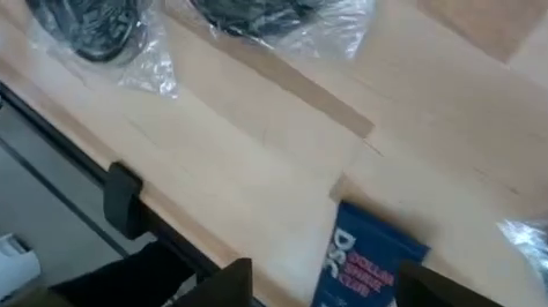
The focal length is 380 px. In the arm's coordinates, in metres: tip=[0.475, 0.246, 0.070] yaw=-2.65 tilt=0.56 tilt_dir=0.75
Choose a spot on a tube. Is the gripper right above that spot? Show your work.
Tube: at (352, 290)
Spot straight below the gripper: (399, 185)
Gap right in the picture ≈ -0.011 m
Gap up in the picture ≈ -0.052 m
Picture right, in the arm's axes = (cos(yaw), sin(yaw)) = (cos(-2.65), sin(-2.65)) = (-0.882, -0.472)
Picture up, in the arm's axes = (-sin(yaw), cos(yaw)) = (0.472, -0.882)
Move = gap right × picture right + gap up × picture up = -0.011 × (-0.882, -0.472) + (-0.052) × (0.472, -0.882) = (-0.015, 0.051) m
Goal = tip + move = (0.475, 0.246) + (-0.015, 0.051) = (0.460, 0.297) m
Length of the move = √((-0.015)² + 0.051²) = 0.053 m
Lined up (within 0.02 m)? 0.053 ≥ 0.02, so no
